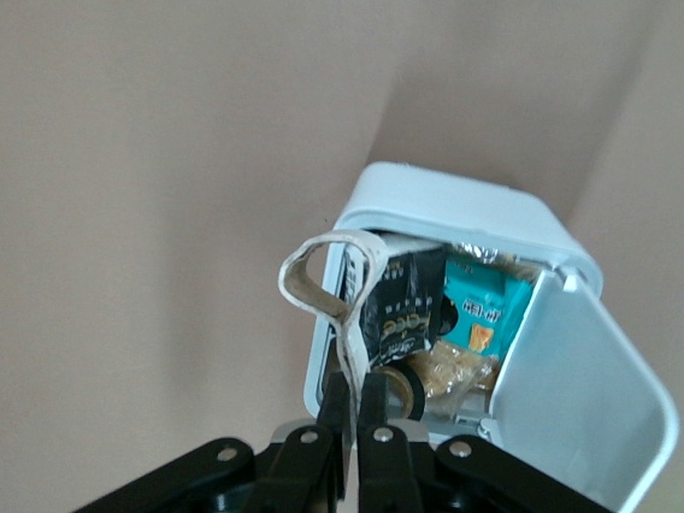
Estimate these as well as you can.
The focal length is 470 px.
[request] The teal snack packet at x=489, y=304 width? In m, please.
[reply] 0.049 m
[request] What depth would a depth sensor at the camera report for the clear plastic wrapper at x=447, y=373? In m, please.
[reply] 0.301 m
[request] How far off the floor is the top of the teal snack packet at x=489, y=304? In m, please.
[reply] 0.102 m
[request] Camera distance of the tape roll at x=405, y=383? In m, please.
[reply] 0.293 m
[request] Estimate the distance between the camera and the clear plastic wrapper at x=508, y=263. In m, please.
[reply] 0.271 m
